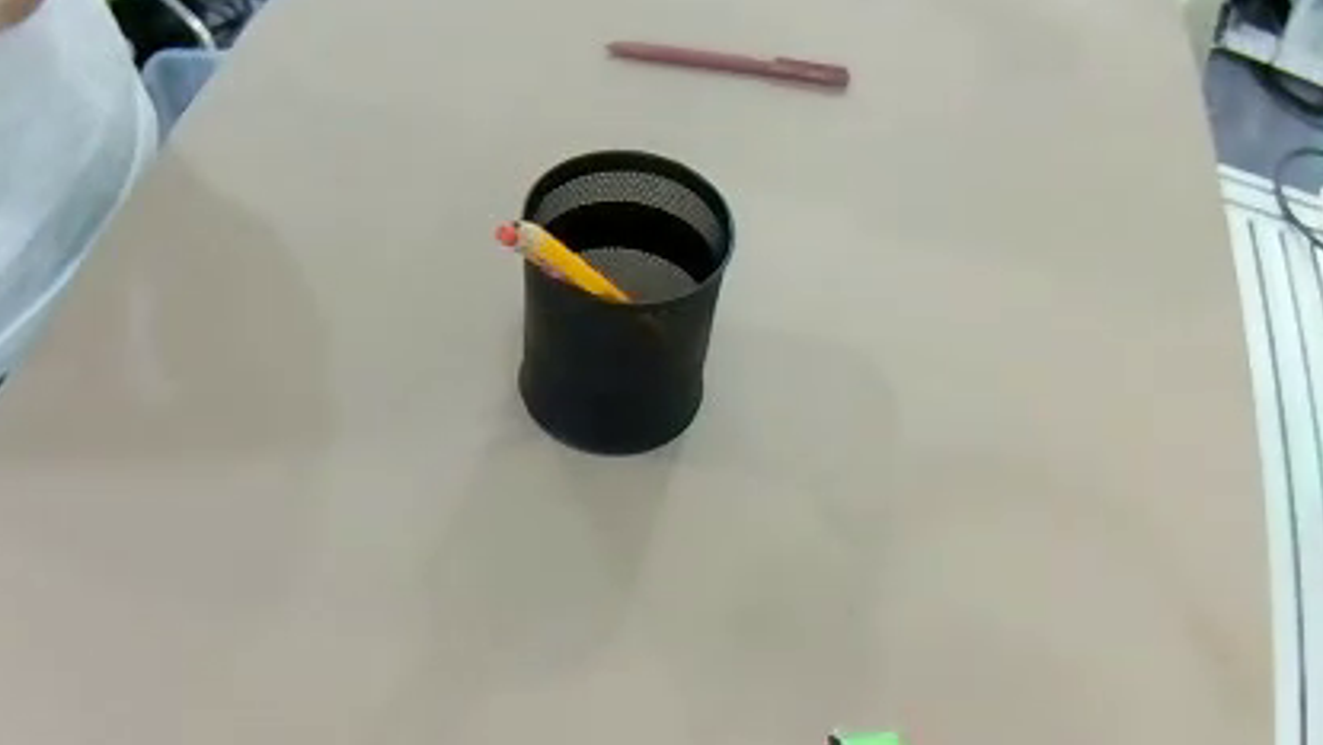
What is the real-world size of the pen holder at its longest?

Around 4.9 inches.

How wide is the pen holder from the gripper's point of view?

Around 2.8 inches.

